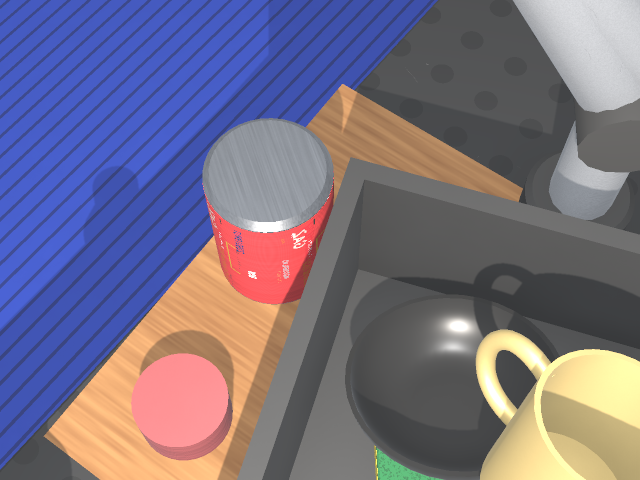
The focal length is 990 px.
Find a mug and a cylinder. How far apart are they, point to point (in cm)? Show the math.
Mug: pixel (571, 412), depth ≈ 50.1 cm
Cylinder: pixel (182, 406), depth ≈ 57.5 cm
Gap across the image ≈ 20.7 cm
Depth gap = 57.5 − 50.1 = 7.4 cm
Total distance = √(gap across the image² + depth gap²) = √(20.7² + 7.4²) = 22.0 cm
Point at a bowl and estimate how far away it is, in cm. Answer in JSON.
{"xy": [436, 382], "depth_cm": 58.1}
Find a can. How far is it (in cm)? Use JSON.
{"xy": [268, 206], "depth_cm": 54.3}
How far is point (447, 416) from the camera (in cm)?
56.4
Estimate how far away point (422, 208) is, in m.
0.55
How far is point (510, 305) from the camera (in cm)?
62.0
